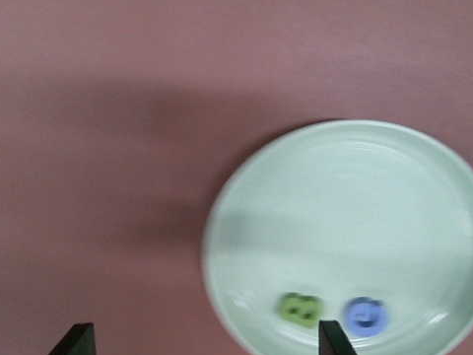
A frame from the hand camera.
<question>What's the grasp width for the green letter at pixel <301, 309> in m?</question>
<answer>0.023 metres.</answer>
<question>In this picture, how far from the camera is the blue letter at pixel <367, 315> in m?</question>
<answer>0.286 metres.</answer>
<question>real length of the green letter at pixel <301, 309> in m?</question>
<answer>0.033 metres.</answer>
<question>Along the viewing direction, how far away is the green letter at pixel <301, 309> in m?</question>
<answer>0.290 metres.</answer>
